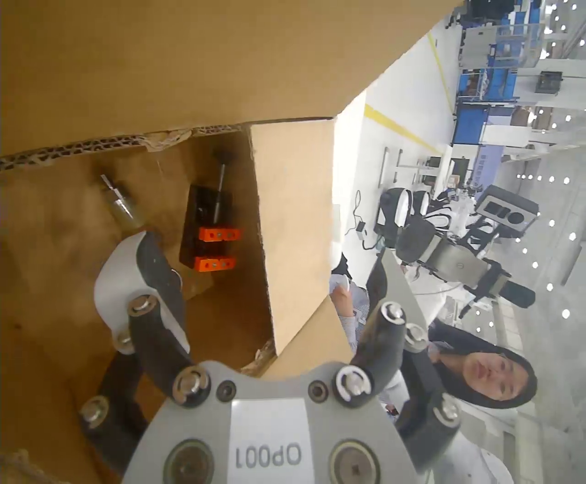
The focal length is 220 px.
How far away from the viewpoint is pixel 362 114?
60.8 cm

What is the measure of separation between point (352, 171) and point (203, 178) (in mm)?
499

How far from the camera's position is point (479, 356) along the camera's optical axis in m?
0.671

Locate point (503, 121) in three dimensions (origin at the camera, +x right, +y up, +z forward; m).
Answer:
(5.853, 3.021, 5.186)

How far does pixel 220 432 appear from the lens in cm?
5.3

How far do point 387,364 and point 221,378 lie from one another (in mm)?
51

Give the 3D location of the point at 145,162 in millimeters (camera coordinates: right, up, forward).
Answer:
(-148, 84, 239)

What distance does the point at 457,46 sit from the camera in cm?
453.9

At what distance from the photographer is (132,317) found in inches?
2.82

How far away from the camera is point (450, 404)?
63 mm

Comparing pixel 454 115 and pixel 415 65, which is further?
pixel 454 115

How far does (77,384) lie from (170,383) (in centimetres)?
27.5

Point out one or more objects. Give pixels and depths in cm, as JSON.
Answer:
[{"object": "brown cardboard box", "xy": [294, 207], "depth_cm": 20.3}, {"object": "small silver metal cylinder", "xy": [120, 201], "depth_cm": 22.2}]

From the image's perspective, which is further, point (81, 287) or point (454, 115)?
point (454, 115)

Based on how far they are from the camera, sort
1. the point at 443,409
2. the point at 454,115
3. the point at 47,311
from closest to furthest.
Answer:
the point at 443,409 < the point at 47,311 < the point at 454,115

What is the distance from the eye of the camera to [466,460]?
374mm

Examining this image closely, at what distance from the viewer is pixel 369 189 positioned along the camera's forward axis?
8.672 feet

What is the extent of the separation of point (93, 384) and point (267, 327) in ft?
0.683
